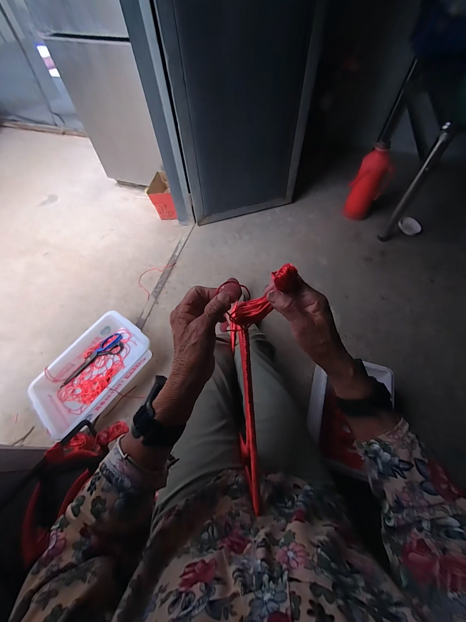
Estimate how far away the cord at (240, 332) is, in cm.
35.1
